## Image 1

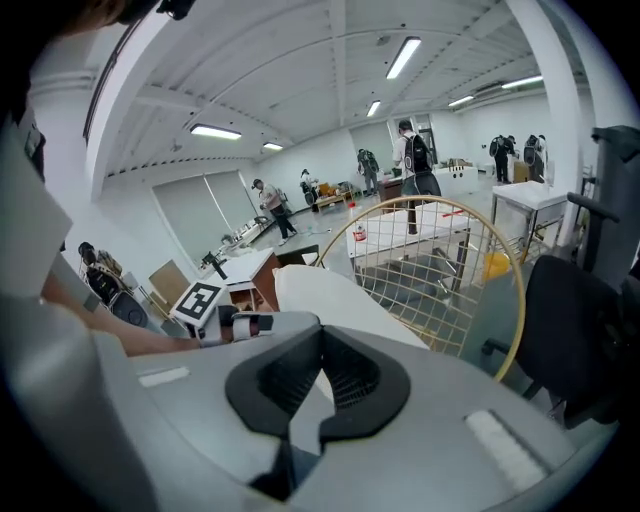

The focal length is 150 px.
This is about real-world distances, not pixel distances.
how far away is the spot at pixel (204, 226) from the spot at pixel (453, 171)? about 5.73 m
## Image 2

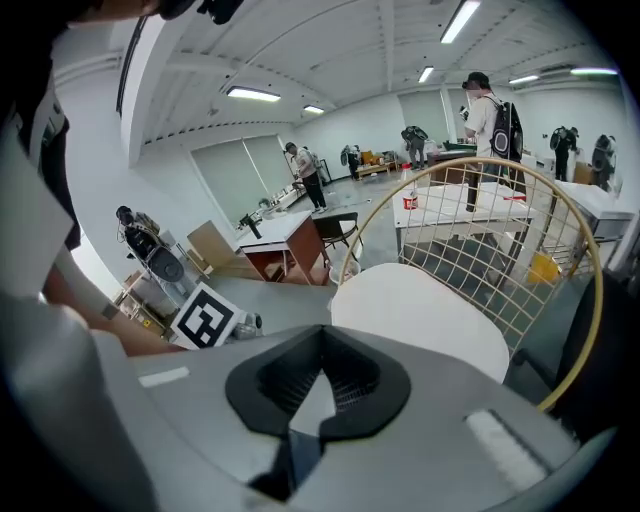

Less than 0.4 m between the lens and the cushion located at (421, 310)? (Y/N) Y
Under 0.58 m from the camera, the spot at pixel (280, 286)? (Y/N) N
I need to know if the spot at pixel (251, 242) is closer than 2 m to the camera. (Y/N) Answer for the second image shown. Y
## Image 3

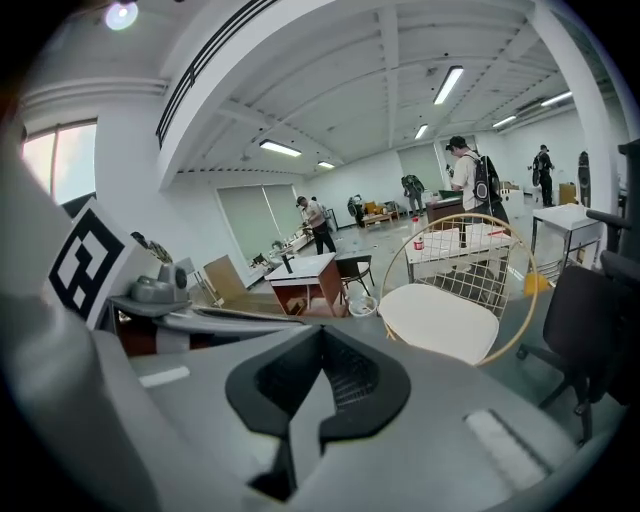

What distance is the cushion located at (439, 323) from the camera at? about 0.35 m
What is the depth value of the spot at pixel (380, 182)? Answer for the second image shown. about 3.37 m
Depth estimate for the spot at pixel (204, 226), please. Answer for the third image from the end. about 2.97 m
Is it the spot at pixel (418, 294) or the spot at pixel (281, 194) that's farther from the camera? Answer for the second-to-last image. the spot at pixel (281, 194)
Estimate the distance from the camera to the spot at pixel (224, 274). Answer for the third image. about 2.65 m
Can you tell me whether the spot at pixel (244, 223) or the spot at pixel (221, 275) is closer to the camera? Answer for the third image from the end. the spot at pixel (221, 275)
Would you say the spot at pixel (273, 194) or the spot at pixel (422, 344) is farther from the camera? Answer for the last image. the spot at pixel (273, 194)
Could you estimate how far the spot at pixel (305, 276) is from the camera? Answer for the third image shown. about 1.09 m
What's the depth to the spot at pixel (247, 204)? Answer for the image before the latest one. about 3.36 m
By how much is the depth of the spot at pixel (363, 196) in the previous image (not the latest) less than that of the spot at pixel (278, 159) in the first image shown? 1.68 m
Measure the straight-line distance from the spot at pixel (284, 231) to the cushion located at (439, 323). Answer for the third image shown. about 4.68 m
